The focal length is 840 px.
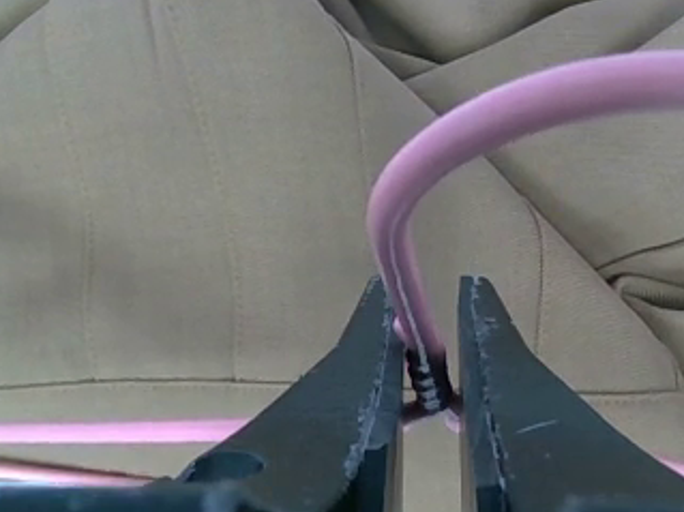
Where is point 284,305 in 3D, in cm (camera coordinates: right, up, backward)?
(-1.8, -1.6, -26.8)

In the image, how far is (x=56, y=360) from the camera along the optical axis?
28.6 cm

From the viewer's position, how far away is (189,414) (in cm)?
27.6

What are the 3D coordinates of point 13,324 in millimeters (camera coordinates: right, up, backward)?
(-107, -23, -288)

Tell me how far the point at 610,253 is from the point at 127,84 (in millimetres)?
156

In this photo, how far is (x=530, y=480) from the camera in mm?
68

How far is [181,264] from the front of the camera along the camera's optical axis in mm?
276

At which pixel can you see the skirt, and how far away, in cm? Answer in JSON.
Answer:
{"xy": [127, 170], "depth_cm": 27.0}

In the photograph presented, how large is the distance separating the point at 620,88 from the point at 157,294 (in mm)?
217

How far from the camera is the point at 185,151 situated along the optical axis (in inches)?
10.42

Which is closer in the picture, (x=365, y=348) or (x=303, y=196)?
(x=365, y=348)

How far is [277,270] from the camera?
0.267m

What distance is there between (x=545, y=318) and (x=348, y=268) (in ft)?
0.203

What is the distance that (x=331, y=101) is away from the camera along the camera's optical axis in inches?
10.11

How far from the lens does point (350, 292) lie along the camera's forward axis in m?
0.259

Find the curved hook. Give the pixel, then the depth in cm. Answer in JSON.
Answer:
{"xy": [642, 84], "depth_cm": 8.6}

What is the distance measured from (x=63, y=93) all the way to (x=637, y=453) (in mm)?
237
